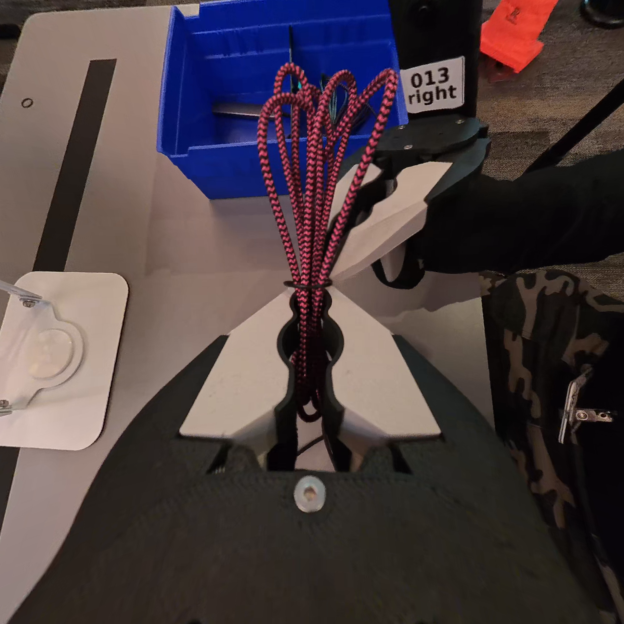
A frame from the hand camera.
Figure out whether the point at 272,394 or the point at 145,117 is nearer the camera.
point at 272,394
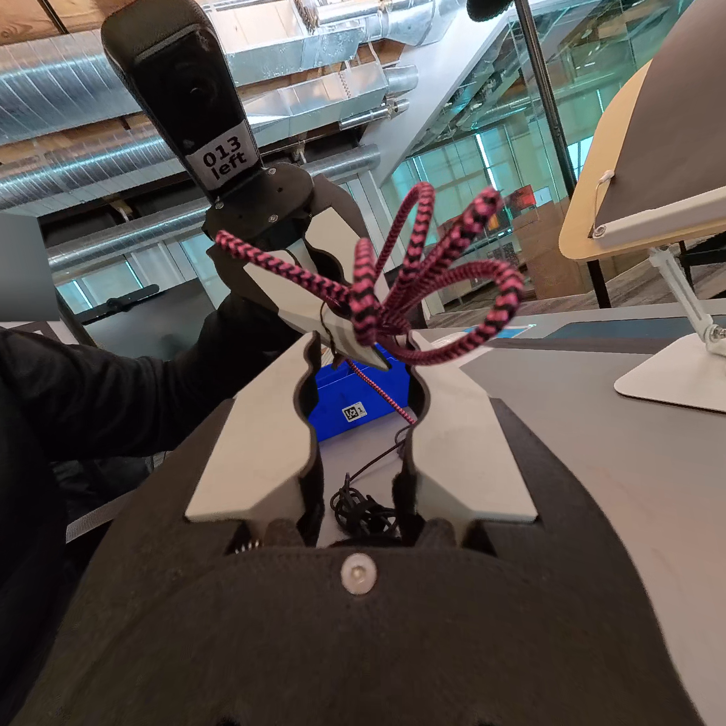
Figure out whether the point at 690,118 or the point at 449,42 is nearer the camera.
point at 690,118
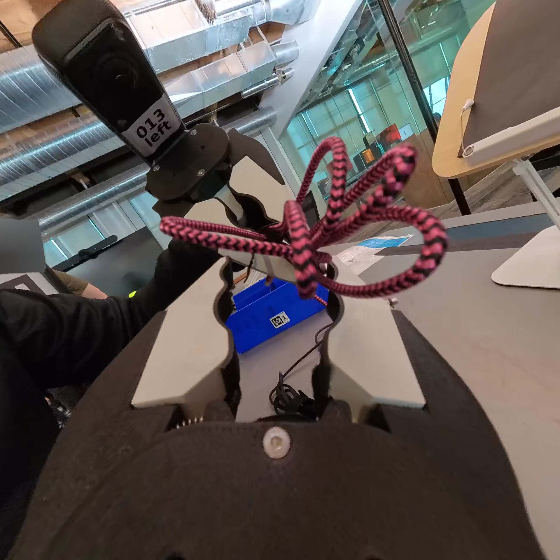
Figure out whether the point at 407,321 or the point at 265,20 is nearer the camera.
point at 407,321
